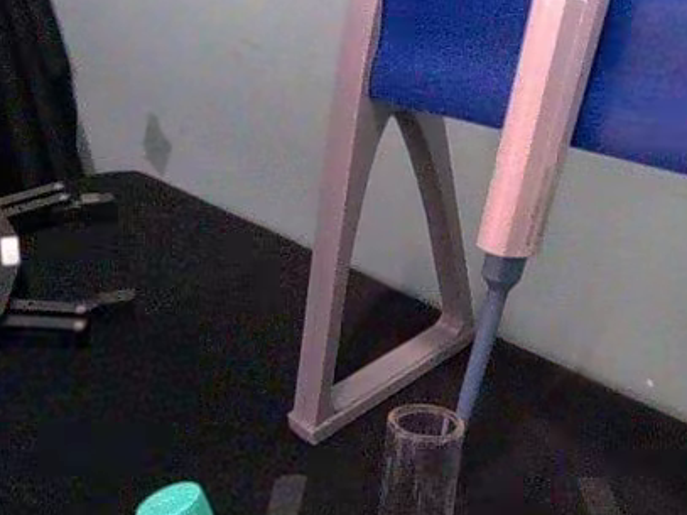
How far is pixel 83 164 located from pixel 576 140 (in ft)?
2.966

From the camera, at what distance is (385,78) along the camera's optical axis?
1.114 ft

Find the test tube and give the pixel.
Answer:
(421, 505)

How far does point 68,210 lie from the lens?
39.9cm

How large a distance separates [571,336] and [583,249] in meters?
0.069

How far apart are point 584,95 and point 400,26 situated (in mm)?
109

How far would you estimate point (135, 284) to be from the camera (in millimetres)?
618

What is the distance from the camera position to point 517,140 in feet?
0.821

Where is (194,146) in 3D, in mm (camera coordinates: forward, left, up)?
(775, 165, 125)

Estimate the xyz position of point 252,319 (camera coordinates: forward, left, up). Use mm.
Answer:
(549, 73, -51)

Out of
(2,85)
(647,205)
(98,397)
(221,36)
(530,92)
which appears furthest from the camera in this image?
(2,85)

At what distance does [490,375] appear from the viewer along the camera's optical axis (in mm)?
459

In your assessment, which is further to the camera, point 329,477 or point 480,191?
point 480,191

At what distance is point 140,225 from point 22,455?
0.350m

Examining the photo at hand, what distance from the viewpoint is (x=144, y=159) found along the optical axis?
88.6 centimetres

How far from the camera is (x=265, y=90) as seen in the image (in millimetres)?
637

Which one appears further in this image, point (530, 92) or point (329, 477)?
point (329, 477)

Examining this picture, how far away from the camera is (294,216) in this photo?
67.4cm
